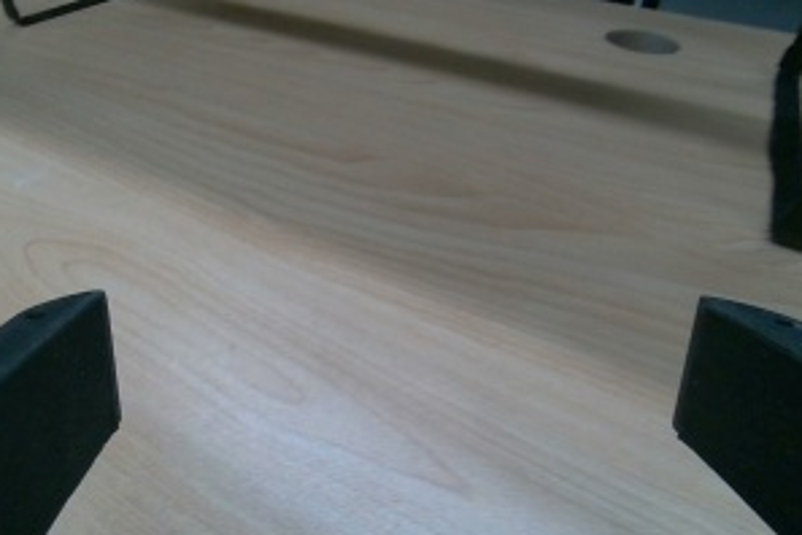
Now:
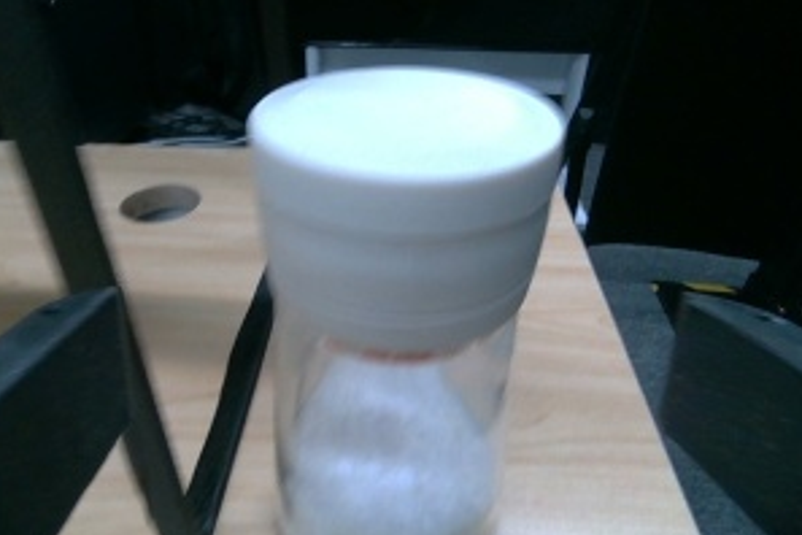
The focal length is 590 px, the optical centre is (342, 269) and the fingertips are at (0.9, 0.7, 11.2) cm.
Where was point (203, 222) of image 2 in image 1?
[693, 62]
